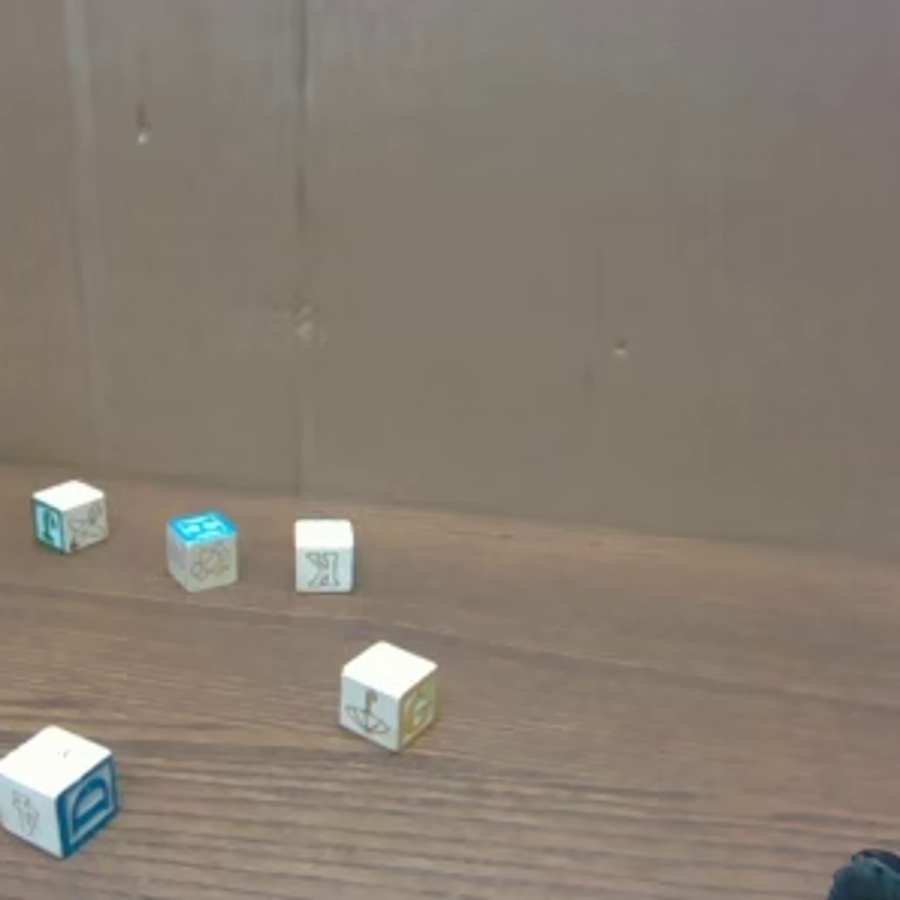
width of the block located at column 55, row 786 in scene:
4.4 cm
